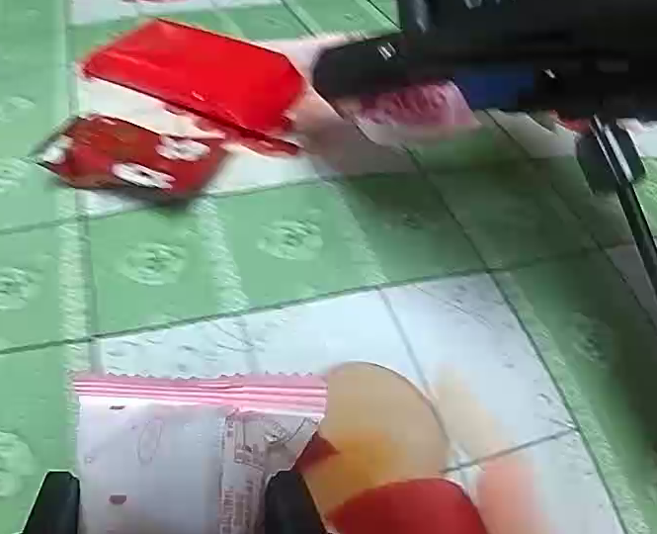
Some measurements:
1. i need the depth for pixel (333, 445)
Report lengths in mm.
163 mm.
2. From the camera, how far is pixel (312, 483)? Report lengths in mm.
154 mm.
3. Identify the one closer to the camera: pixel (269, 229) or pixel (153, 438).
Pixel (153, 438).
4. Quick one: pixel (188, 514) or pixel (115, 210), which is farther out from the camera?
Pixel (115, 210).
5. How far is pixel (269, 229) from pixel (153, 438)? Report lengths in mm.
123 mm.
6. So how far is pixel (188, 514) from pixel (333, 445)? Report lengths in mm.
65 mm.
